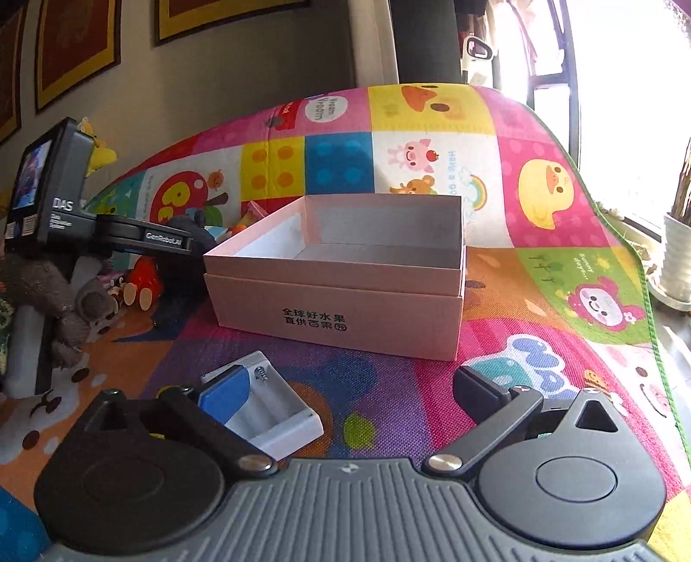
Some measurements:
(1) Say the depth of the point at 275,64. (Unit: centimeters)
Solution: That's 103.7 centimeters.
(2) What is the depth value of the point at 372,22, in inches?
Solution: Its depth is about 21.2 inches.
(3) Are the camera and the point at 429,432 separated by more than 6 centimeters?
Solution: Yes
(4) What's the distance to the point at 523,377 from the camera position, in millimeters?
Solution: About 182 millimeters from the camera.
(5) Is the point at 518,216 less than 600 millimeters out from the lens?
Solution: Yes
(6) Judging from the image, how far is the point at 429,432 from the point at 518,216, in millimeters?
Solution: I get 405 millimeters.
